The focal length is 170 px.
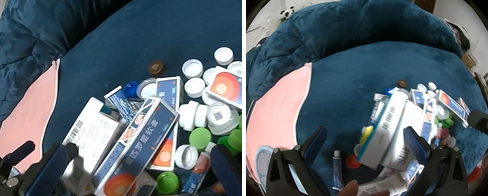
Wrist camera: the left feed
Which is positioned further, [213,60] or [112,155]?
[213,60]

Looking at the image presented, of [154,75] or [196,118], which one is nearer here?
[196,118]

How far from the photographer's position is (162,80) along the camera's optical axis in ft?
0.715

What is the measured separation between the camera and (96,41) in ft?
1.303

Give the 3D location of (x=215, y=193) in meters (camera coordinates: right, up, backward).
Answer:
(0.095, -0.098, -0.136)

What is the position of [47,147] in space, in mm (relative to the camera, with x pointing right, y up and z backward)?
(-171, -111, -355)

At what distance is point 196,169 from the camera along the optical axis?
0.520 feet

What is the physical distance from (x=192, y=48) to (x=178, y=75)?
50 millimetres

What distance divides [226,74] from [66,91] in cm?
33.9

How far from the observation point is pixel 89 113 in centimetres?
20.0

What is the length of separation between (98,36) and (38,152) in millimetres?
318

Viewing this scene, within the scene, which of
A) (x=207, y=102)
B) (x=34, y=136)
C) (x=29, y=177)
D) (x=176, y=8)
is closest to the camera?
(x=29, y=177)

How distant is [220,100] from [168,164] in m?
0.091

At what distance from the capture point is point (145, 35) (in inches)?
12.09

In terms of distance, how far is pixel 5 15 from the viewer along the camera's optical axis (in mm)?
408

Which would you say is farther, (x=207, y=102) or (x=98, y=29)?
(x=98, y=29)

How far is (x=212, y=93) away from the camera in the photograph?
0.538ft

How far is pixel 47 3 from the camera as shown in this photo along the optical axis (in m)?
0.363

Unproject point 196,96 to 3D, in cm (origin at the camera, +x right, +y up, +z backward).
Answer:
(9.5, 0.2, -20.2)

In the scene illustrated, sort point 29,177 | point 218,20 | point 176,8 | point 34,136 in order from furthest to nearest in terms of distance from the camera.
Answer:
point 34,136 → point 176,8 → point 218,20 → point 29,177

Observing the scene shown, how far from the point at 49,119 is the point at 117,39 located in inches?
9.76

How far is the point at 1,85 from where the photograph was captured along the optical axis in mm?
536

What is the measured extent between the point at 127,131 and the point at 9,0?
566mm
